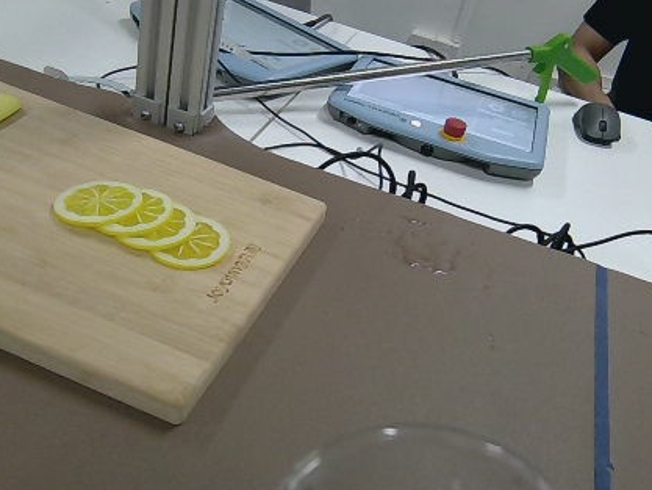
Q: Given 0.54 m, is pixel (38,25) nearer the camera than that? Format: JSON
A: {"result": false}
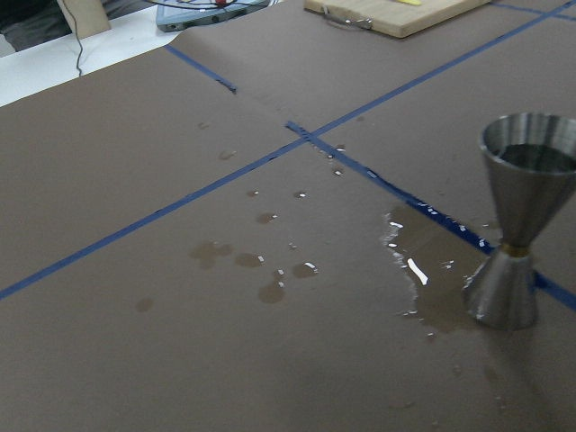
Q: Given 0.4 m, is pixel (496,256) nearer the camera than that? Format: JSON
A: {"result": true}
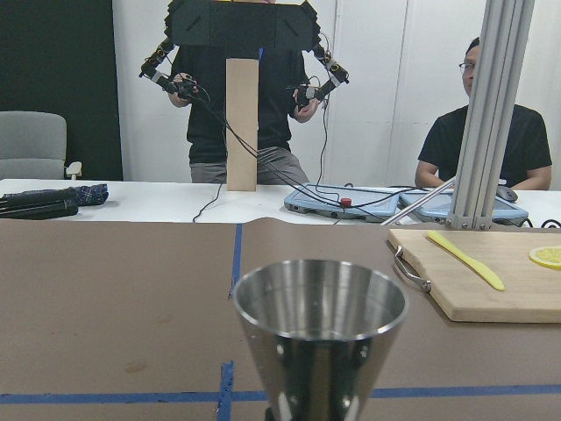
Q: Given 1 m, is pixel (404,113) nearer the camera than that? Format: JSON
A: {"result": false}
